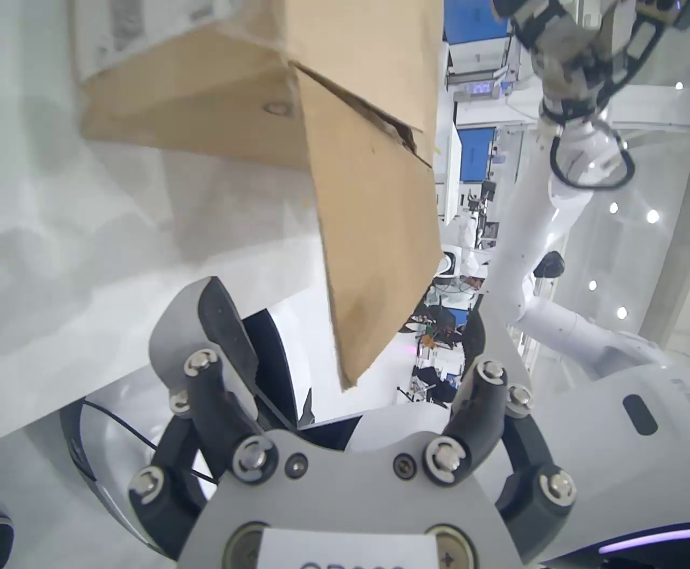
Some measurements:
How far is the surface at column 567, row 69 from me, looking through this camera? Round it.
0.22 m
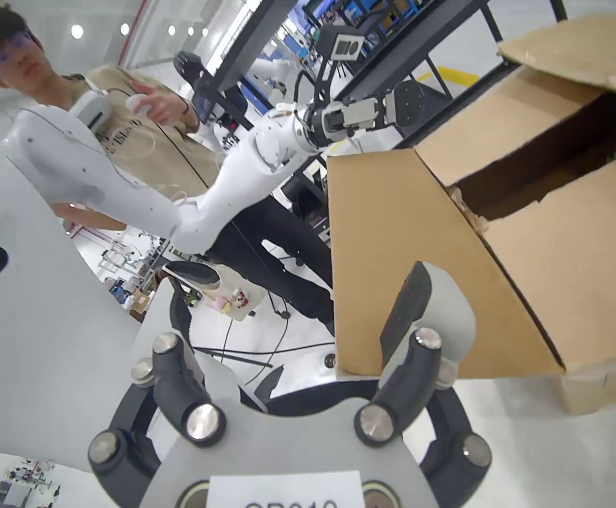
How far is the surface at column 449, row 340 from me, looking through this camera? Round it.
0.07 m
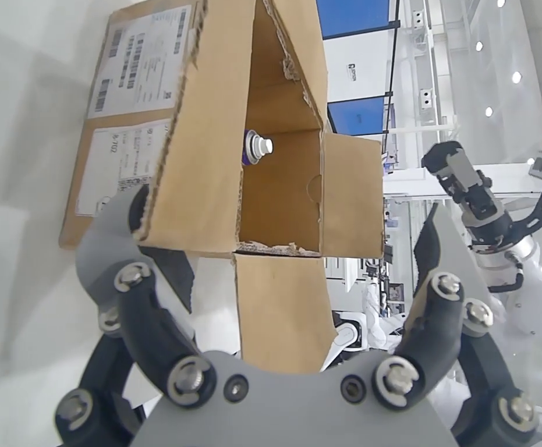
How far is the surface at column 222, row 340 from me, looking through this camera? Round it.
0.49 m
